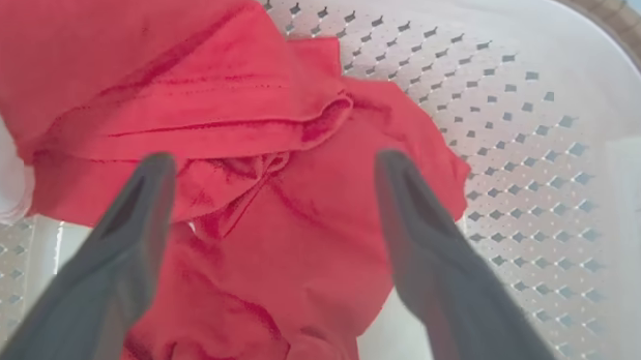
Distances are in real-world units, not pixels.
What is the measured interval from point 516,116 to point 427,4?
8.7 centimetres

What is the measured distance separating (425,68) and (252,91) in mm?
101

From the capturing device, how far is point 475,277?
0.244ft

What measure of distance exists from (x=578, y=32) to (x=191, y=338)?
0.224 meters

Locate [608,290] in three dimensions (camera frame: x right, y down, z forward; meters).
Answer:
(0.125, 0.048, 0.235)

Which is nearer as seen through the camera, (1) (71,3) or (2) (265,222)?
(1) (71,3)

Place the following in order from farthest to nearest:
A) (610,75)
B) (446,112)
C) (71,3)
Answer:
(446,112) > (610,75) > (71,3)

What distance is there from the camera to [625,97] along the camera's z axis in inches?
8.55

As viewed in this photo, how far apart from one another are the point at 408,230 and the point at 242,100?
0.131 m

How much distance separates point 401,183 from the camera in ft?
0.310

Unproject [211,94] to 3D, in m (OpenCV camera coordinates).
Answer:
(-0.043, -0.034, 0.199)

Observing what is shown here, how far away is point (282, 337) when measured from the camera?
0.810ft

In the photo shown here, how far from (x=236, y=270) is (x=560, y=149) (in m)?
0.168

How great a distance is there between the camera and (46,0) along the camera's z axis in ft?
0.431

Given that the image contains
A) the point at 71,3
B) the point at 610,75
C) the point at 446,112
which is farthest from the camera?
the point at 446,112

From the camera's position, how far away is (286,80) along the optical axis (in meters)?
0.206

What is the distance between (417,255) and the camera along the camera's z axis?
3.24 inches

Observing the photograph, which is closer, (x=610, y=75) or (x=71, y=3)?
(x=71, y=3)

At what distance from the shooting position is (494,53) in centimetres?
23.7

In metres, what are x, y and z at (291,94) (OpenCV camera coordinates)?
(-0.012, -0.035, 0.207)

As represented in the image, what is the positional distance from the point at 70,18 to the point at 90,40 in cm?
1.1

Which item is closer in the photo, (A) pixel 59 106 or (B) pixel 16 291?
(A) pixel 59 106

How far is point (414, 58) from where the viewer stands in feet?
0.826
